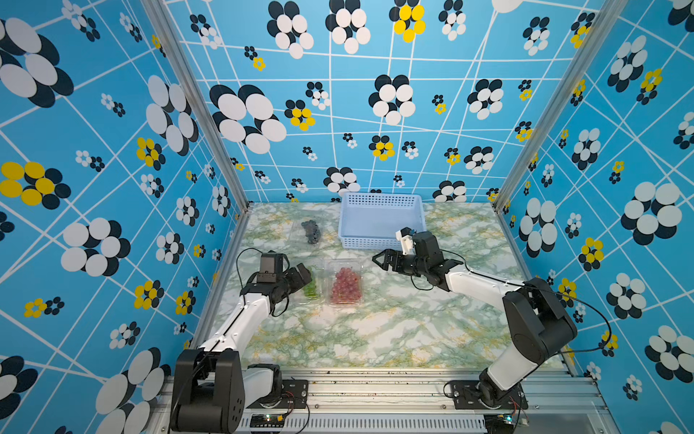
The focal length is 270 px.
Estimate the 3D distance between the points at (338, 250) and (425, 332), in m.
0.437
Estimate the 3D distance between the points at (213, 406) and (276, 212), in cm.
88.2
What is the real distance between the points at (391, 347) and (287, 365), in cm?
32.4
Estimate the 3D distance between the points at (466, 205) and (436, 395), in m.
0.792
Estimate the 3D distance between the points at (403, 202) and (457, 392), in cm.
72.4
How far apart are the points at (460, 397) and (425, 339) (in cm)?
17.3
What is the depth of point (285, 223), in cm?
116.4
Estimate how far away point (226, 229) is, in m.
1.147
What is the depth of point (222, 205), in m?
1.094
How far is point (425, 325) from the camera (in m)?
0.881
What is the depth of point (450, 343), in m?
0.847
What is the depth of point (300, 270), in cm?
82.3
